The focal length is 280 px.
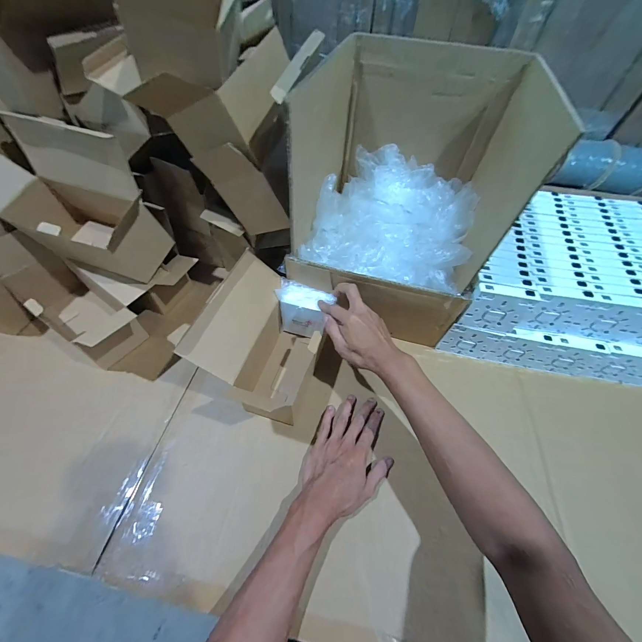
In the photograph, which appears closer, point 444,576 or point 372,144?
point 444,576

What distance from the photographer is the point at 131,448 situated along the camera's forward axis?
1.374 ft

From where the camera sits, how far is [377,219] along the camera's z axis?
51.5 centimetres

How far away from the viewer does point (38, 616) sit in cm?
81.1

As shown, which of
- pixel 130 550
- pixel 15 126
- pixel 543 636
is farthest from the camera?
pixel 15 126

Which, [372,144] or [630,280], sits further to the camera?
[372,144]

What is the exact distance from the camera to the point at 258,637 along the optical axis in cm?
28.0

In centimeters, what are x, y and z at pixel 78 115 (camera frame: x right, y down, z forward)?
(-37.8, -32.1, 43.6)

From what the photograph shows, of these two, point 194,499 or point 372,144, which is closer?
point 194,499

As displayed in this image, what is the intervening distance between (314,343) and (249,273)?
0.523 feet

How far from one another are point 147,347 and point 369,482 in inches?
18.27

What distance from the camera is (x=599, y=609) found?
0.235 metres

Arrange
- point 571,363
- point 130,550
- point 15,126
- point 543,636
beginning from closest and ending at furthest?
point 543,636 < point 130,550 < point 15,126 < point 571,363

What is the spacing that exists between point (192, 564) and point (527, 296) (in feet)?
1.915

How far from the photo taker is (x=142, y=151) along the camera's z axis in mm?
451

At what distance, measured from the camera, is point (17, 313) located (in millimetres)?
511

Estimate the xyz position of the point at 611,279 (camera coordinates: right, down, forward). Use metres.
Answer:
(0.466, -0.066, 0.447)

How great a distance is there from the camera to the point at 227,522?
0.385 metres

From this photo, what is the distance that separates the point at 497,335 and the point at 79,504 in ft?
2.232

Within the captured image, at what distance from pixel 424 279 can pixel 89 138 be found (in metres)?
0.518

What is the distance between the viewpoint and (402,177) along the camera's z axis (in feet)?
1.828

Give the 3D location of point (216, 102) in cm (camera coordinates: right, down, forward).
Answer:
(-12.0, -25.1, 32.1)

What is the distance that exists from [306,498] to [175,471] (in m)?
0.202
